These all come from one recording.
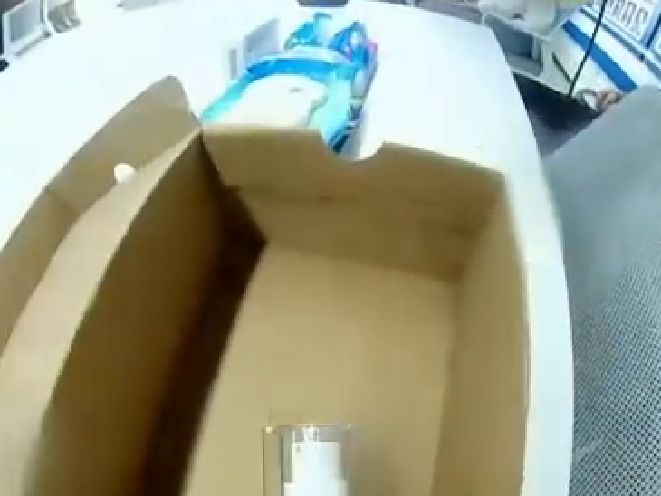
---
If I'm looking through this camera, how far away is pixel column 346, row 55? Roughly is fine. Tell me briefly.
367 mm from the camera.
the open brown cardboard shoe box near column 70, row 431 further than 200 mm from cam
no
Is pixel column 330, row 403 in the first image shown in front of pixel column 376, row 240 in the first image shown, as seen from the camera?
yes
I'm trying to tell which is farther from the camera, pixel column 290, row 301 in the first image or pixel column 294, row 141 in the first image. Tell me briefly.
My answer is pixel column 290, row 301 in the first image.
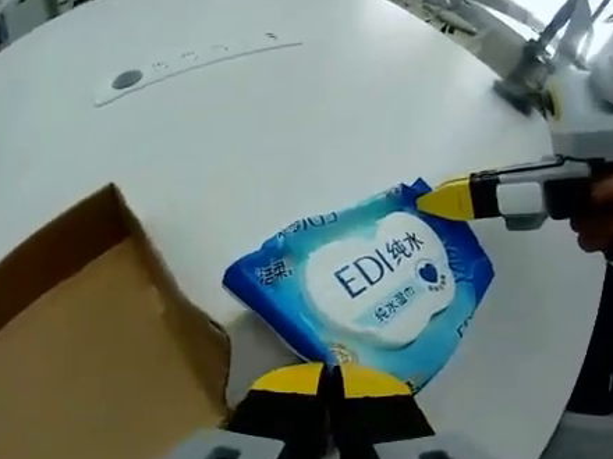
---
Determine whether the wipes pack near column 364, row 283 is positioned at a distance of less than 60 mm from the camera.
no
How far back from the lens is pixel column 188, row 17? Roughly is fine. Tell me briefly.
Roughly 375 mm from the viewpoint.
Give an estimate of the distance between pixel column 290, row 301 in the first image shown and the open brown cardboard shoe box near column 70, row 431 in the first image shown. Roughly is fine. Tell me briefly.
The distance is about 142 mm.
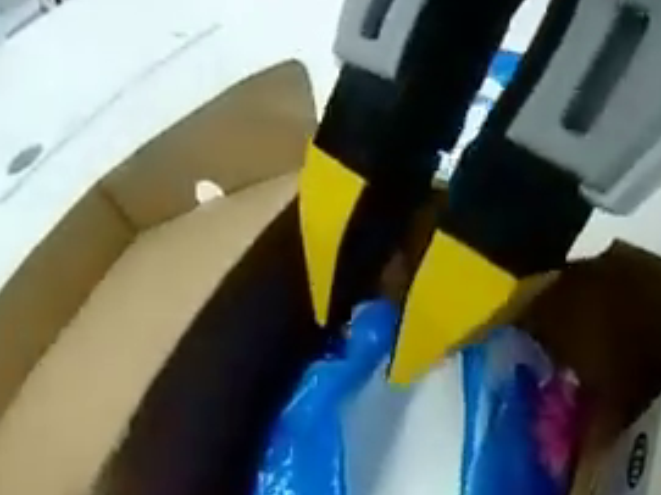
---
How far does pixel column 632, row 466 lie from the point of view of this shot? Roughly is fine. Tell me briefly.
Around 120 mm.
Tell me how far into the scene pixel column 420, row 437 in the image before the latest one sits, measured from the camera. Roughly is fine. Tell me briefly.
56 mm, roughly.
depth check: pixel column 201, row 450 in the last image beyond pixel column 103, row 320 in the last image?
no
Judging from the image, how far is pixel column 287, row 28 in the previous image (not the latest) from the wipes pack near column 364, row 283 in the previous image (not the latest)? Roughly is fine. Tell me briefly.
Roughly 426 mm in a straight line.
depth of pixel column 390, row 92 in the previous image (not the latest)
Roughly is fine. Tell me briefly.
Around 339 mm.
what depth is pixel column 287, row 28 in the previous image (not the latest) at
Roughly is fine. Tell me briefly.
I'd say 388 mm.
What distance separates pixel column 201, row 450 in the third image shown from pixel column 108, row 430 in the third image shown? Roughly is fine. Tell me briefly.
Approximately 31 mm.
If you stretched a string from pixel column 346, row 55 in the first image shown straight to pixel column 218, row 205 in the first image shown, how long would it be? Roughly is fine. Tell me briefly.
Around 253 mm.
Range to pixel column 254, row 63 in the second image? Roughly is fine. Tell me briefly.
Depth: 321 mm.
